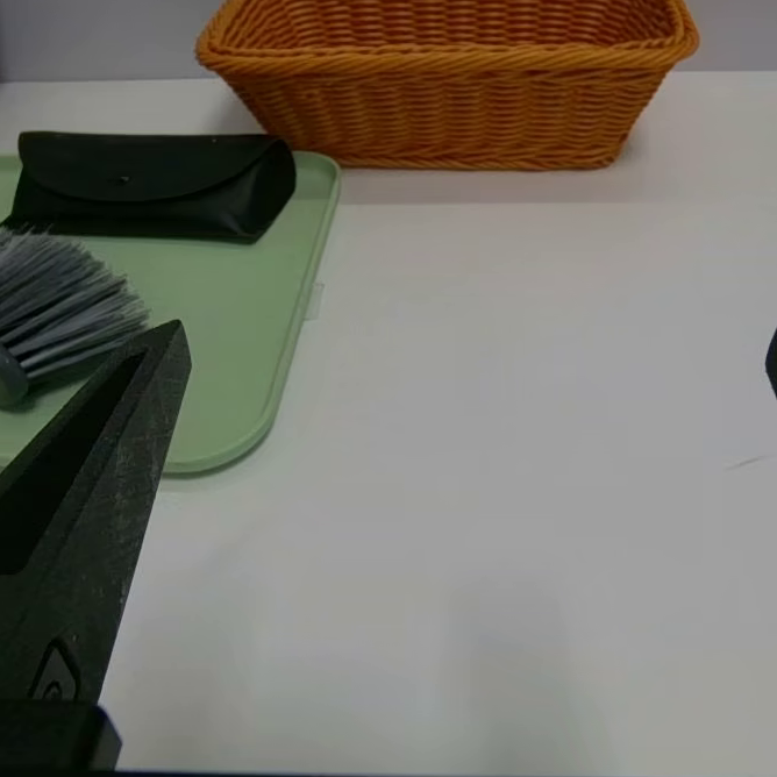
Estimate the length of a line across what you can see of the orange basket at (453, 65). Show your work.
True size: about 26.5 cm
Edges: (200, 62), (679, 62)
Size in pixels = 679 - 200 = 479 px
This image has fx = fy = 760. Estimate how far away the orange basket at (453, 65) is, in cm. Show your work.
Depth = focal length * true size / size in pixels = 760 * 26.5 / 479 = 42.0 cm
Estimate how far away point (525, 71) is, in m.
0.42
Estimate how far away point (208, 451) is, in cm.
32.0
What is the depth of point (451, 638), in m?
0.26
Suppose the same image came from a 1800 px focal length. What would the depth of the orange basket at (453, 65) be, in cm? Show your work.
Depth = focal length * true size / size in pixels = 1800 * 26.5 / 479 = 99.6 cm
